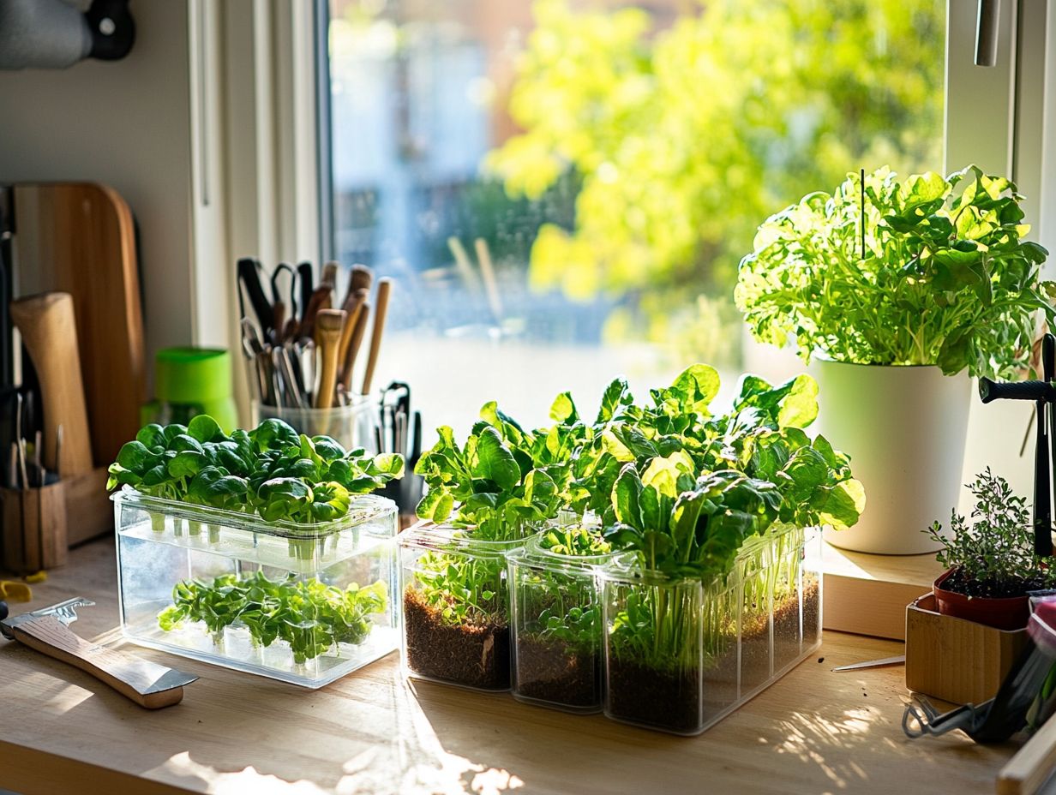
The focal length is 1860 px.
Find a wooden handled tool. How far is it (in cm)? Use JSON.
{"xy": [57, 375], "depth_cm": 186.8}
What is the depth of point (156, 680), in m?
1.466
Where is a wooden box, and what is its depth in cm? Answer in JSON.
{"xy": [956, 654], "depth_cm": 142.7}
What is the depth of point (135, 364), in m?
1.945
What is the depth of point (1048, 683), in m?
1.346
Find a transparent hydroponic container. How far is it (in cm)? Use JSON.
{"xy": [259, 586], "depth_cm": 150.9}
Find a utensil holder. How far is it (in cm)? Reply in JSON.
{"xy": [329, 421], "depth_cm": 181.6}
